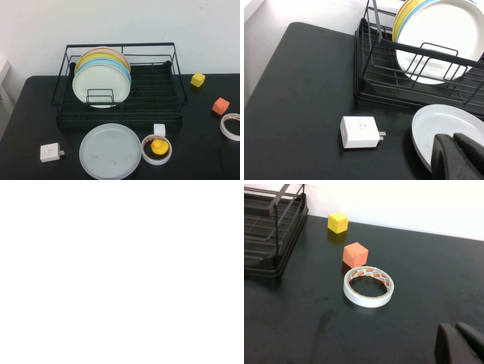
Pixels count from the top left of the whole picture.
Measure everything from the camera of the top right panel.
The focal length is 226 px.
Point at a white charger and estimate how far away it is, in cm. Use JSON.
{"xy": [359, 132], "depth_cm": 36.4}
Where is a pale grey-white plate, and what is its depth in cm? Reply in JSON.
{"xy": [448, 129], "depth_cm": 46.2}
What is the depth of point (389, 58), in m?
0.59
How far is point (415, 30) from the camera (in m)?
0.46
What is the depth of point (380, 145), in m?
0.39
